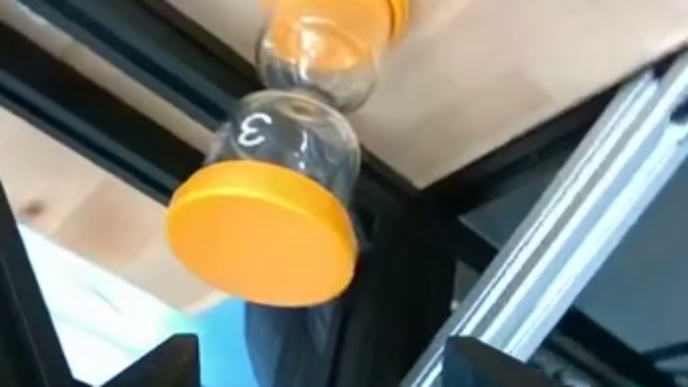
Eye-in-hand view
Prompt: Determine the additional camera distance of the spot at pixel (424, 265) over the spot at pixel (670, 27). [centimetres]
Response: 4.5 cm

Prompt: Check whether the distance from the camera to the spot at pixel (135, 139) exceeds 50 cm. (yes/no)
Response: no

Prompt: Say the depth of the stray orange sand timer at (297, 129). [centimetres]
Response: 15.1 cm

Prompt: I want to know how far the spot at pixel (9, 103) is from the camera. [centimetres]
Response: 23.8 cm

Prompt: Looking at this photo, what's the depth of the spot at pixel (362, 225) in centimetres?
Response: 24.9 cm

